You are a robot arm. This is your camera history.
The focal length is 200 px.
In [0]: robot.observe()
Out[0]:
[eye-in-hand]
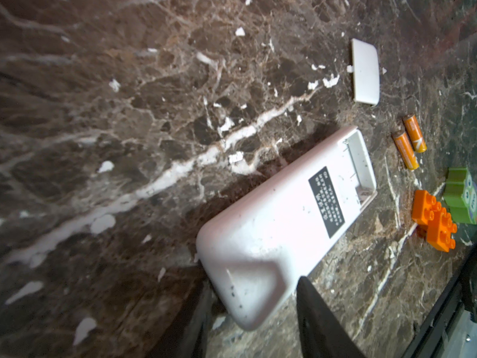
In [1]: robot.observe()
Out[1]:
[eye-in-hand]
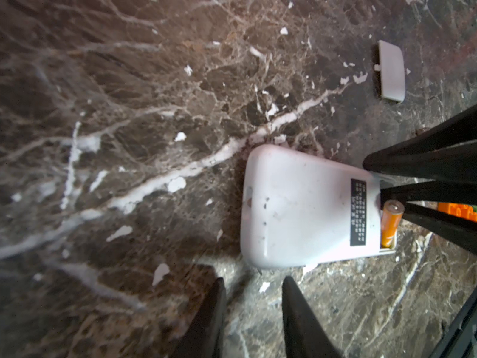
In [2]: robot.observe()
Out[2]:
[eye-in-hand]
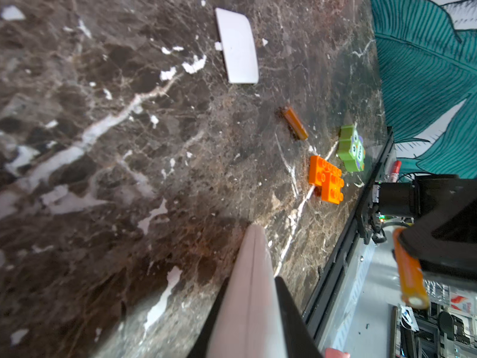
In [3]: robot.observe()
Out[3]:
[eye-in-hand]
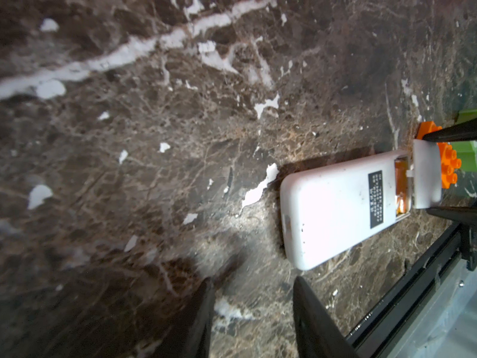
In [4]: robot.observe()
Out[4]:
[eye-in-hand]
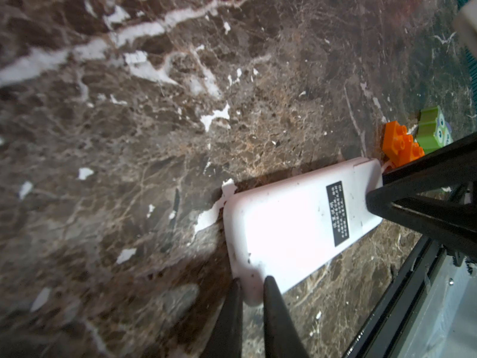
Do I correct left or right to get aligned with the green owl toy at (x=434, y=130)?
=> right
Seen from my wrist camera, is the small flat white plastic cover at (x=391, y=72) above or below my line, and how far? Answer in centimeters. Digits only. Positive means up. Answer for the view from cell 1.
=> 8.3
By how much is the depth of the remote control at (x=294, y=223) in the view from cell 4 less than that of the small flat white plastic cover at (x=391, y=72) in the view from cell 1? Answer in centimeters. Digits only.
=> 7.3
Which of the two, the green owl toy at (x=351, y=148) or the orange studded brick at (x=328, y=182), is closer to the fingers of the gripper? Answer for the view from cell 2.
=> orange studded brick
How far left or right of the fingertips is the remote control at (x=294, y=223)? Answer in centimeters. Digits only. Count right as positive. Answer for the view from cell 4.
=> 2.4
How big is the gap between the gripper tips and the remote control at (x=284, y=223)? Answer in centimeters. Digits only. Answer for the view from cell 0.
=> 3.3
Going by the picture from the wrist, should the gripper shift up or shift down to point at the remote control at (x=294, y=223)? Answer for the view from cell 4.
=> up
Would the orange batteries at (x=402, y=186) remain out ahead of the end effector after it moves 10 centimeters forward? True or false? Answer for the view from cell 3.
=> false
